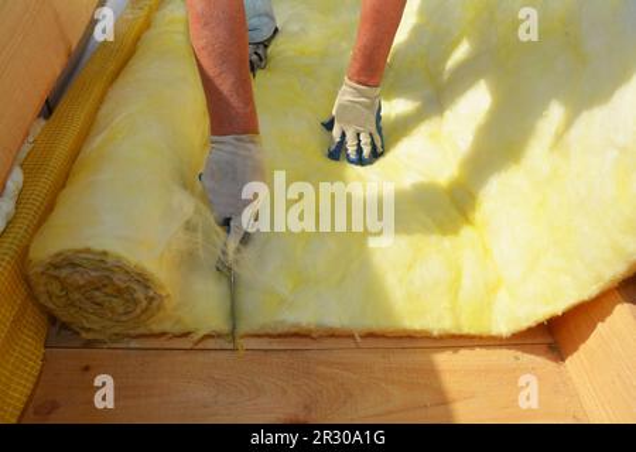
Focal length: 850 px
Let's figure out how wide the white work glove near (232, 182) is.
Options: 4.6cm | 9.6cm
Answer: 9.6cm
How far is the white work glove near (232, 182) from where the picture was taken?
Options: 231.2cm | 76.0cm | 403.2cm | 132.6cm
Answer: 132.6cm
